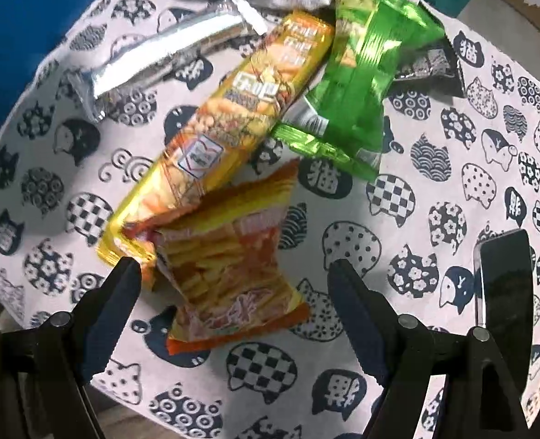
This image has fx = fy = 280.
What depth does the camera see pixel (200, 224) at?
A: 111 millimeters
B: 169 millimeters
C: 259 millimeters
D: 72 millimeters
A

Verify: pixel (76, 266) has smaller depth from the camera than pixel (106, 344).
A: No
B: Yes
A

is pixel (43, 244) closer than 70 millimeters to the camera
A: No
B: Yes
A

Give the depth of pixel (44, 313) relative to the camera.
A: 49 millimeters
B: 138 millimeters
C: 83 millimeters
B

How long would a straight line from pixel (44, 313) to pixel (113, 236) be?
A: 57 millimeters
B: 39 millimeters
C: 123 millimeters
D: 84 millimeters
D

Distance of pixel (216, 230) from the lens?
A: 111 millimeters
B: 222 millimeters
A

